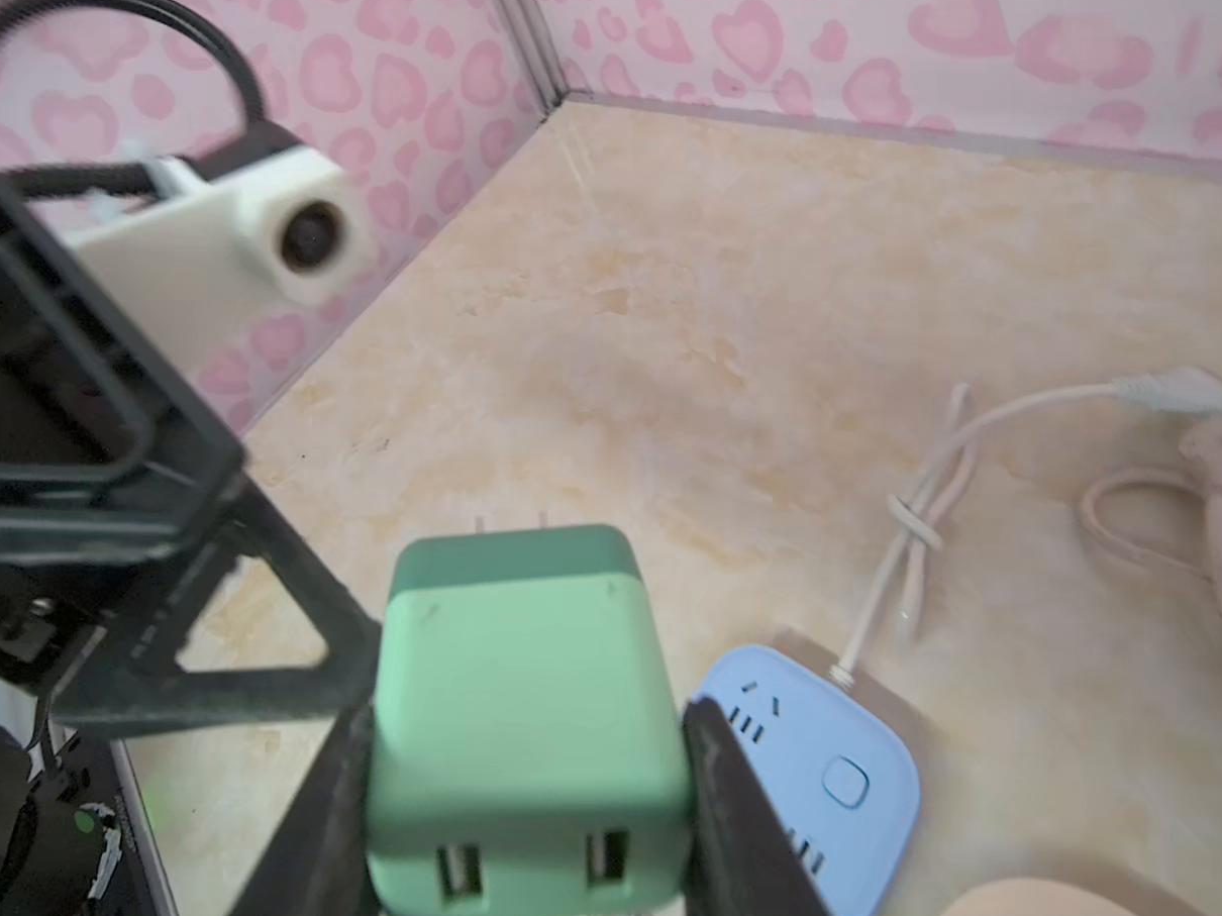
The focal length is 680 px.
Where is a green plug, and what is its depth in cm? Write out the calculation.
Location: (526, 767)
Opposite edges: (374, 740), (678, 715)
Size in the image = √((678 - 374)² + (740 - 715)²) = 305 px
Actual size ≈ 3.9 cm
Distance from the camera = focal length · actual size / size in the image = 680 · 3.9 / 305 = 8.7 cm
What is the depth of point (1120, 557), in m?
0.320
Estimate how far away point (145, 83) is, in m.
0.607
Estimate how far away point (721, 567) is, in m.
0.396
